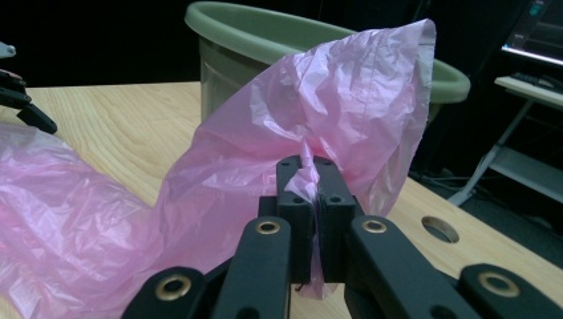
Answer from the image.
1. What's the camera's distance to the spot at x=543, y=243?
It's about 1.56 m away.
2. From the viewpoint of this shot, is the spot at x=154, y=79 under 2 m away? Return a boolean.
true
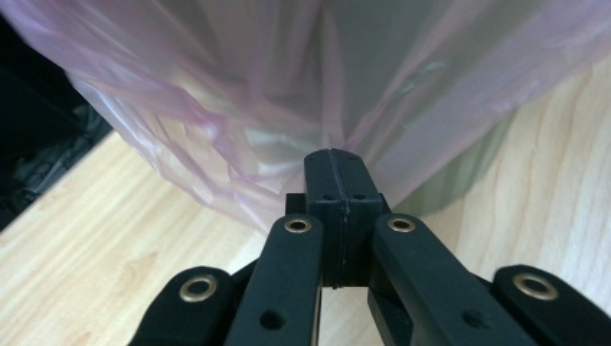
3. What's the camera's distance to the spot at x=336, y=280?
It's about 0.09 m away.
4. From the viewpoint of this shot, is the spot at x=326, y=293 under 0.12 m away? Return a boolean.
false
